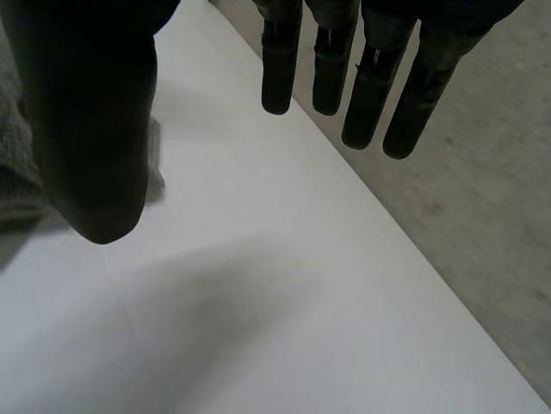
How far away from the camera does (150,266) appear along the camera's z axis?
0.33m

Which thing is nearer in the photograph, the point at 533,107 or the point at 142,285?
the point at 142,285

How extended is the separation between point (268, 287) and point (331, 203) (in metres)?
0.23

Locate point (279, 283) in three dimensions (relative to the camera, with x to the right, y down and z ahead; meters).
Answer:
(0.008, 0.094, 0.402)

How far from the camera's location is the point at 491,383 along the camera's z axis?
501 mm

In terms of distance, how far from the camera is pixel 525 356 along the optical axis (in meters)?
0.55

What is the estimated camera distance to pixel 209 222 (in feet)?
1.31

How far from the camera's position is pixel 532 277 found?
1.756 feet

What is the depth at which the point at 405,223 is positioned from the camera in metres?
0.65

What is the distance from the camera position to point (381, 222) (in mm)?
628

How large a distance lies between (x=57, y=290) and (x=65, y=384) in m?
0.07

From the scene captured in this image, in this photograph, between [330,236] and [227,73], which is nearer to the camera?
[330,236]

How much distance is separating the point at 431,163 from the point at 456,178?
1.94 inches

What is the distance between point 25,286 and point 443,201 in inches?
24.08

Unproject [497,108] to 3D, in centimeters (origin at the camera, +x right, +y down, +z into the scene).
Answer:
(36.2, -15.4, 54.1)

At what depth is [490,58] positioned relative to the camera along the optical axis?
21.24 inches

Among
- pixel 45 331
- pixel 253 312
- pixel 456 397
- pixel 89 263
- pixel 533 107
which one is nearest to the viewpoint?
pixel 45 331

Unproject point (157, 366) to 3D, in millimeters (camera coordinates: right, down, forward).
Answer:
(-96, 137, 283)

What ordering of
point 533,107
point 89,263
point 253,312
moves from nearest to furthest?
point 89,263 < point 253,312 < point 533,107

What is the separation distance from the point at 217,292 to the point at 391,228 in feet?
1.31

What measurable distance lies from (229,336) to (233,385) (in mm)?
44

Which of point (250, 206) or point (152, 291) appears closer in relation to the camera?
point (152, 291)

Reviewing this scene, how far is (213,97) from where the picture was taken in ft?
1.86
